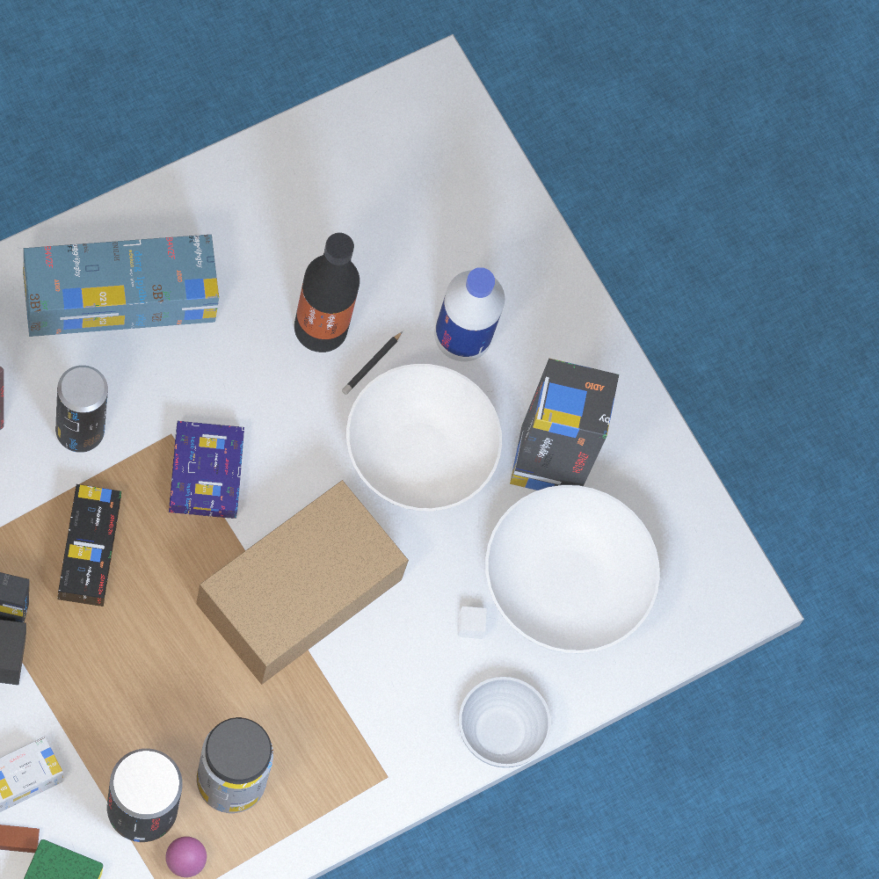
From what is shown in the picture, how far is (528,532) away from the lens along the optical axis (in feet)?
12.651

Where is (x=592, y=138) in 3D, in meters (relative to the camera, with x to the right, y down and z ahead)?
(0.216, -0.426, 5.027)

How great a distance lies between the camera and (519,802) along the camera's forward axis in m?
4.684

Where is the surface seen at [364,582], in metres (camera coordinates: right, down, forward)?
(-0.079, 0.151, 3.755)

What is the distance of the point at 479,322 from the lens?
3.827 meters

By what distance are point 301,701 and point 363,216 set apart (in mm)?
568

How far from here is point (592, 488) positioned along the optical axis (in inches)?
151.13

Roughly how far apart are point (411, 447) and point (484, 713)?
1.012ft

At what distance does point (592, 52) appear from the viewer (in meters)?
5.074

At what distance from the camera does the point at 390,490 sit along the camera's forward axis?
3.853 meters

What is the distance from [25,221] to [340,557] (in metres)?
1.286

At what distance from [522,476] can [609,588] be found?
15.4 centimetres

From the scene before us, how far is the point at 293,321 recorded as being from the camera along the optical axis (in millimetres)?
3925

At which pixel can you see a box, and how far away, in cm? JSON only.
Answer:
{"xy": [564, 426], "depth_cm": 370.0}

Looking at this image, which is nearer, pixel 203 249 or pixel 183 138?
pixel 203 249

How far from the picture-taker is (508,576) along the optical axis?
3.839 metres

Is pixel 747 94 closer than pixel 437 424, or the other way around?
pixel 437 424

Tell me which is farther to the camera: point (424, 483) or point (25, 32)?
point (25, 32)
